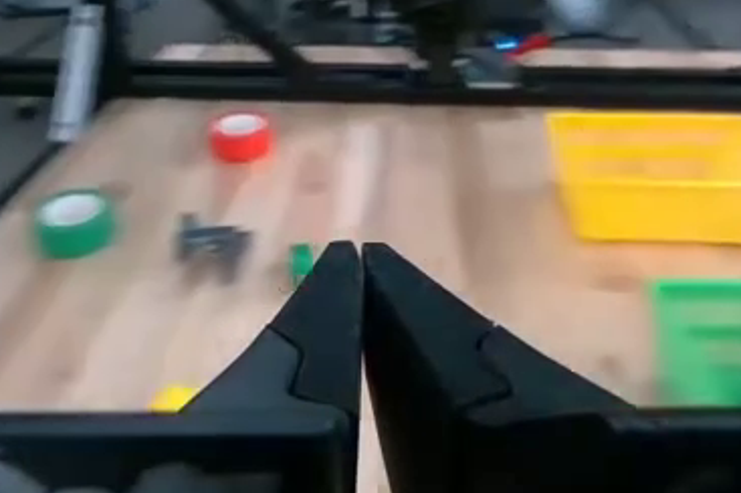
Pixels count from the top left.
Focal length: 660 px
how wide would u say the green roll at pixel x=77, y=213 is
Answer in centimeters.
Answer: around 5.4 cm
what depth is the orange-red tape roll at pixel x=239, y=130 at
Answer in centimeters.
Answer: around 60.8 cm
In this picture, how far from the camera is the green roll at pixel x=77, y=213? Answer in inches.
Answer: around 19.2 in
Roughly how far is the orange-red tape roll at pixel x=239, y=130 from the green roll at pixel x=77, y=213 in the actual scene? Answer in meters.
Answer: around 0.175 m
